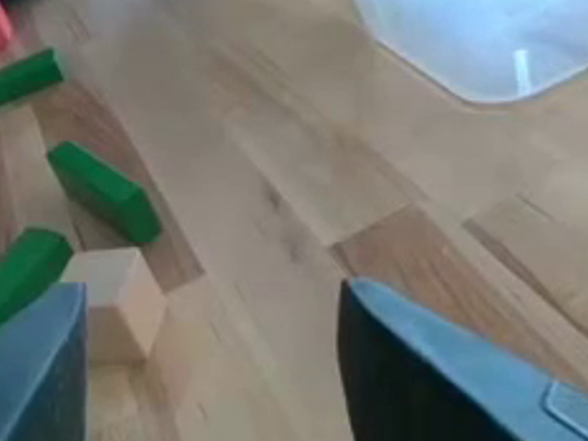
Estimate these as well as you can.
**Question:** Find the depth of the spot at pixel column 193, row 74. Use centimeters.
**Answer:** Approximately 46.6 cm.

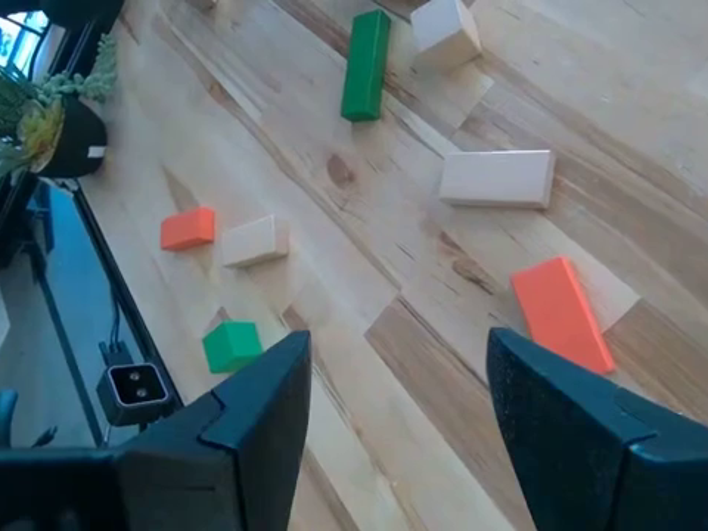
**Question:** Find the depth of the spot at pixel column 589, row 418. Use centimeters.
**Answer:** Approximately 6.6 cm.

